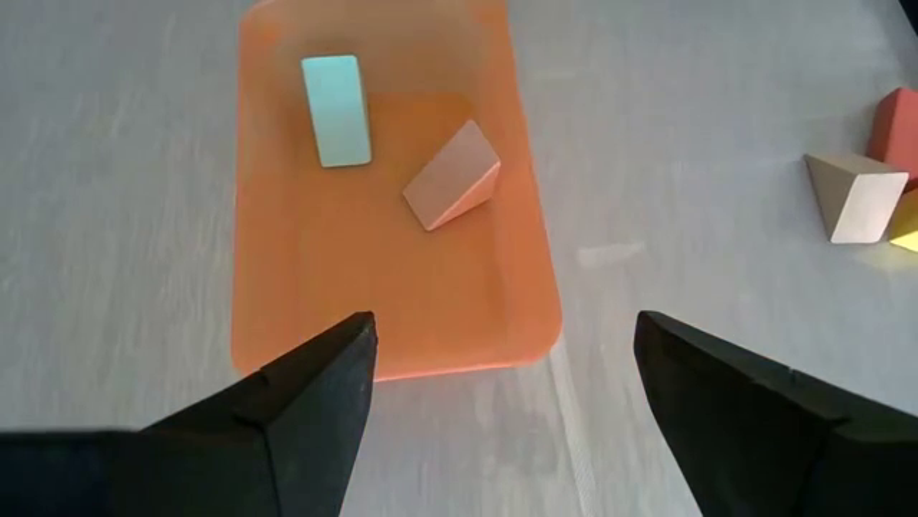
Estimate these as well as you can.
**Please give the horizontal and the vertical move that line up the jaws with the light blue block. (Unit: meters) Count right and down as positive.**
(-0.077, -0.042)

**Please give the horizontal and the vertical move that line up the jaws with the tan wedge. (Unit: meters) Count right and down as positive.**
(-0.014, -0.011)

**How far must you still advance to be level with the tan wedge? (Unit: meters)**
0.149

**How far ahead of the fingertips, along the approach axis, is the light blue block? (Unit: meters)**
0.168

